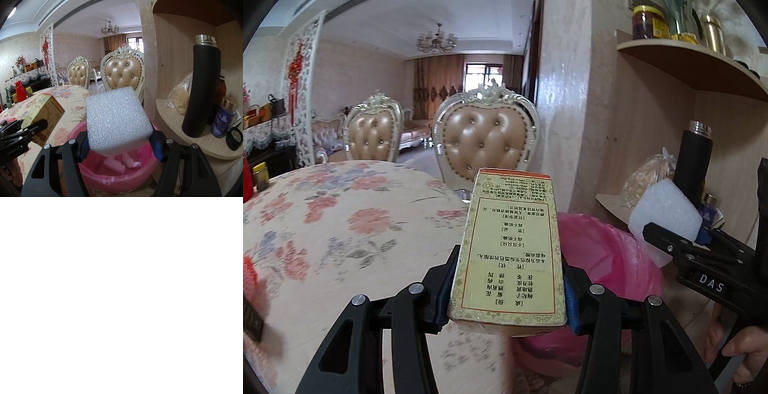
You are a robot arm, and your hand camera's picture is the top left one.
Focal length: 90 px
Can you tell me whether the pink-lined bin seen at column 115, row 177 or the spot at pixel column 153, row 29 is closer to the camera?

The pink-lined bin seen at column 115, row 177 is closer.

nearer the camera? the spot at pixel column 176, row 92 or the white foam block seen at column 117, row 116

The white foam block seen at column 117, row 116 is nearer.

Which is closer to where the photo was taken from, the spot at pixel column 125, row 24 or the spot at pixel column 190, row 108?

The spot at pixel column 190, row 108.

need distance the pink-lined bin seen at column 115, row 177 to the white foam block seen at column 117, row 116

Best guess: 0.110 metres.

Give me the range from the camera to the spot at pixel column 92, row 51.

It's roughly 4.640 metres from the lens.

Looking at this photo, what's the depth of the spot at pixel column 87, row 41?

The camera is 4.109 metres from the spot at pixel column 87, row 41.

